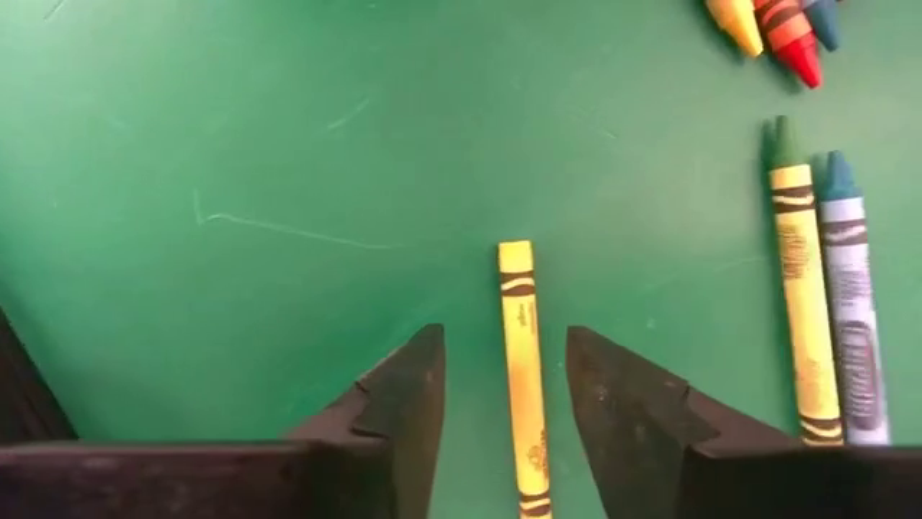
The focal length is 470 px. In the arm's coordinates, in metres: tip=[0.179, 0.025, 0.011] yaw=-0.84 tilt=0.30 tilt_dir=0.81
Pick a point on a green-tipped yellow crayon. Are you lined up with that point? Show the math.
Green-tipped yellow crayon: pixel (793, 281)
Where the gripper would land: (504, 332)
Offset right in the picture: about 0.075 m
Offset up in the picture: about 0.013 m
Picture right, in the arm's axes = (cos(yaw), sin(yaw)) = (cos(-0.84), sin(-0.84)) = (0.667, -0.745)
Picture up, in the arm's axes = (-sin(yaw), cos(yaw)) = (0.745, 0.667)
Move = offset right * picture right + offset up * picture up = 0.075 * (0.667, -0.745) + 0.013 * (0.745, 0.667) = (0.060, -0.047) m
Target = tip + move = (0.179, 0.025) + (0.060, -0.047) = (0.239, -0.022) m
Distance to move = sqrt(0.060^2 + (-0.047)^2) = 0.076 m
Lined up (within 0.02 m)? 0.076 >= 0.02, so no
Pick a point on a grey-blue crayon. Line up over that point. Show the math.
Grey-blue crayon: pixel (846, 302)
Where the gripper would land: (504, 332)
Offset right in the picture: about 0.089 m
Offset up in the picture: about 0.008 m
Picture right, in the arm's axes = (cos(yaw), sin(yaw)) = (cos(-0.84), sin(-0.84)) = (0.667, -0.745)
Picture up, in the arm's axes = (-sin(yaw), cos(yaw)) = (0.745, 0.667)
Move = offset right * picture right + offset up * picture up = 0.089 * (0.667, -0.745) + 0.008 * (0.745, 0.667) = (0.065, -0.061) m
Target = tip + move = (0.179, 0.025) + (0.065, -0.061) = (0.244, -0.036) m
Distance to move = sqrt(0.065^2 + (-0.061)^2) = 0.089 m
Lined up already (within 0.02 m)? 0.089 >= 0.02, so no
